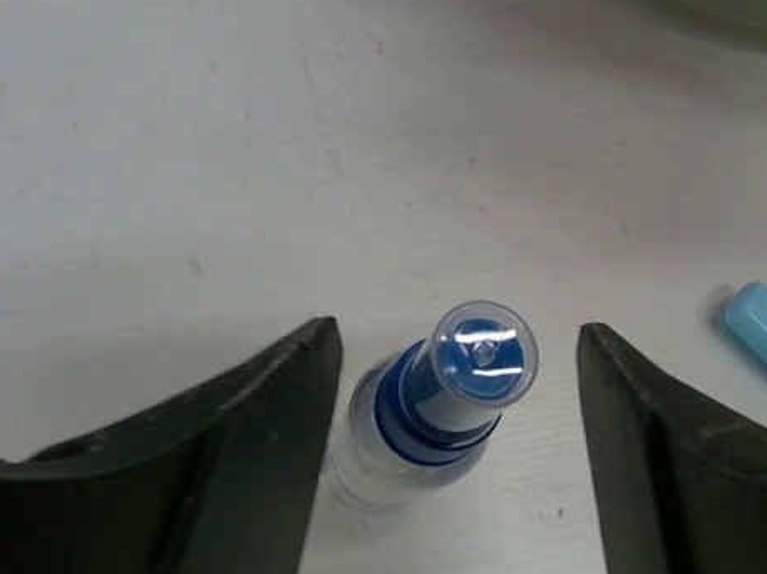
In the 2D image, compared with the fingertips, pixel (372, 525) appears lower.
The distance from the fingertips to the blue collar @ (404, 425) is 3.0 centimeters.
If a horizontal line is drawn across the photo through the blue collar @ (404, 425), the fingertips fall above it.
